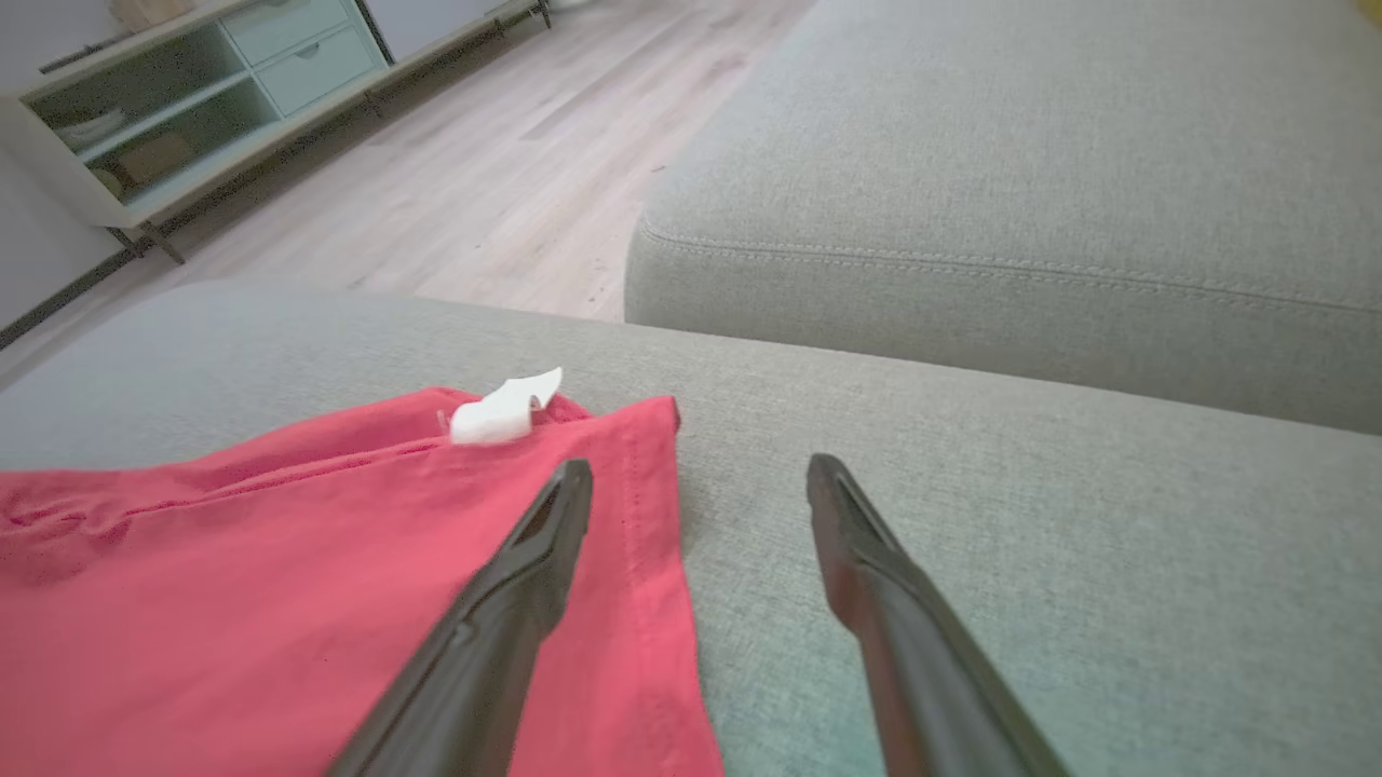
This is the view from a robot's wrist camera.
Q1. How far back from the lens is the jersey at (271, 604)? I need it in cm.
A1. About 14.4 centimetres from the camera.

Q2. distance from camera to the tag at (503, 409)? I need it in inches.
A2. Close to 6.8 inches.

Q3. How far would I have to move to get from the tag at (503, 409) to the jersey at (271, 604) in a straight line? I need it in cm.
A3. About 8.3 centimetres apart.

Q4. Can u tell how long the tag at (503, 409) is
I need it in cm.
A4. It's about 3.6 centimetres long.

